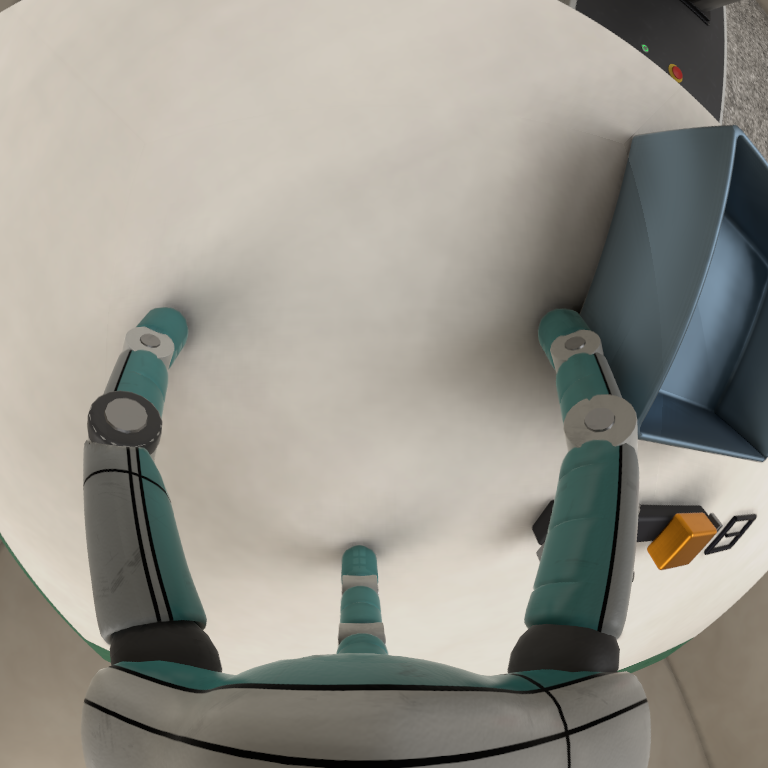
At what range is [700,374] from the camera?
0.131 metres

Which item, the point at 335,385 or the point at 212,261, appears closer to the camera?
the point at 212,261

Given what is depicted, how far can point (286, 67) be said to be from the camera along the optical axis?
0.252 feet

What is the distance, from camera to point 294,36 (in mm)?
71

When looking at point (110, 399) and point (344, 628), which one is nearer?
point (110, 399)

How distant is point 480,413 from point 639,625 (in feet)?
1.580

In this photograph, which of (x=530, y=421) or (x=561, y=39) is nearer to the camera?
(x=561, y=39)

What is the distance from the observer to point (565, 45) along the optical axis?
7.1 centimetres

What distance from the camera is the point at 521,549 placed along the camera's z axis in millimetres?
184

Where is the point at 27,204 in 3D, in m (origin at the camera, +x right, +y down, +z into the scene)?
(-0.154, -0.077, 0.082)

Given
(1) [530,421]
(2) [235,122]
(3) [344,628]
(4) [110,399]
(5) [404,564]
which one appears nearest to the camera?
(4) [110,399]

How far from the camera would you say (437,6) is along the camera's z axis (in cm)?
6.7

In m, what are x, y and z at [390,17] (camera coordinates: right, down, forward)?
(0.002, -0.116, 0.069)

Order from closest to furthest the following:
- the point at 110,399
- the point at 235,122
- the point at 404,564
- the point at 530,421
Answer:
the point at 110,399 → the point at 235,122 → the point at 530,421 → the point at 404,564

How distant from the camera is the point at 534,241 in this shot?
0.350 ft

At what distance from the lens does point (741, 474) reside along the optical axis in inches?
7.18

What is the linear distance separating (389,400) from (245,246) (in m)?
0.075

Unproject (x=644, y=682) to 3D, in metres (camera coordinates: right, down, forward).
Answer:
(1.561, 1.788, 1.161)

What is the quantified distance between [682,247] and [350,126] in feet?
0.340

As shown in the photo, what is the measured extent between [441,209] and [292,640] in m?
0.316

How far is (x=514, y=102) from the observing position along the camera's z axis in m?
0.084

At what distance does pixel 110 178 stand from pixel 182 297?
5.7 centimetres

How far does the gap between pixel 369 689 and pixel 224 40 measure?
0.154 metres
